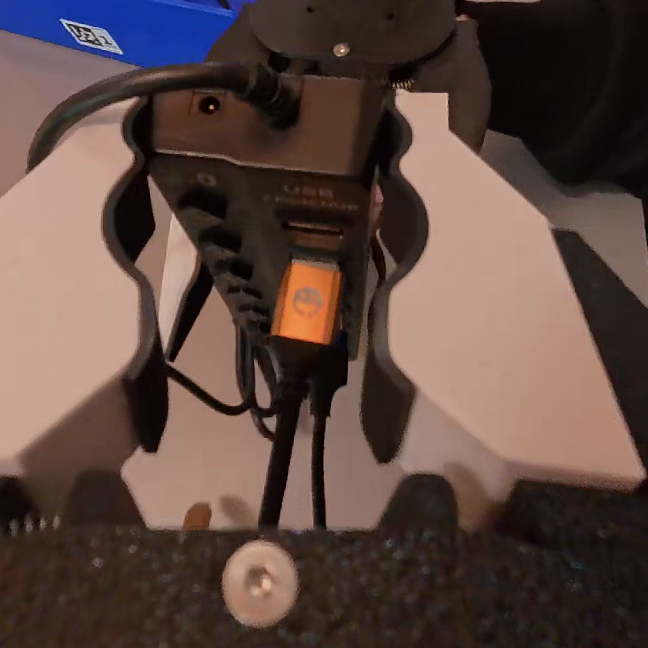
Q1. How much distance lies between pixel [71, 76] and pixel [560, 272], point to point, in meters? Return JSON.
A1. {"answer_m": 0.432}

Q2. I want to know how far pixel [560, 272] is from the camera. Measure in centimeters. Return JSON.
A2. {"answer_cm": 9.0}

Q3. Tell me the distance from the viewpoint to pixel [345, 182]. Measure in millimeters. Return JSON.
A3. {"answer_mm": 106}

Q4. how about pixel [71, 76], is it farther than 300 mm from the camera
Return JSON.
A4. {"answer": true}

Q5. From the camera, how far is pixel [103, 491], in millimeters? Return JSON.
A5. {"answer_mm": 64}

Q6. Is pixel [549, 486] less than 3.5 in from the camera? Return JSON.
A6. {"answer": true}

